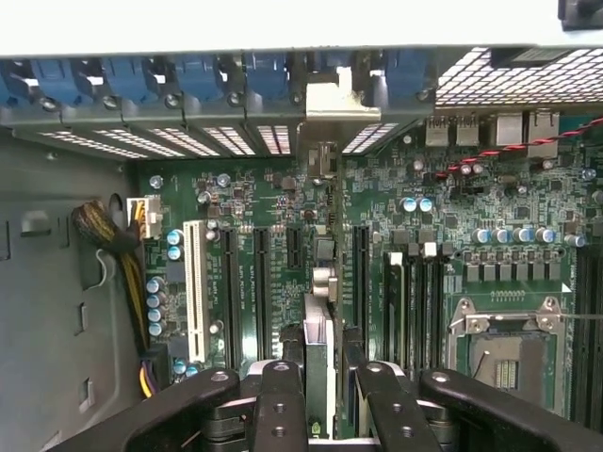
- quick q: pixel x=255, y=230 under 500 millimetres from the cam? Reply YES or NO.
= YES
- Report the depth value at pixel x=483, y=166. In mm, please.
= 229
- Estimate the real-world distance between pixel x=422, y=362 and pixel x=334, y=90. In mm, please.
= 188
- Is pixel x=526, y=274 nearer the camera than pixel x=482, y=103 is? Reply YES or NO.
= NO
- For this image, is the camera closer to pixel x=422, y=362 or not, when compared with pixel x=334, y=90? Reply YES or NO.
= NO
- what is distance of pixel x=552, y=384 to the camera
In mm, please.
= 240
- need distance pixel x=526, y=274 to pixel x=482, y=103
In mm, please.
= 111
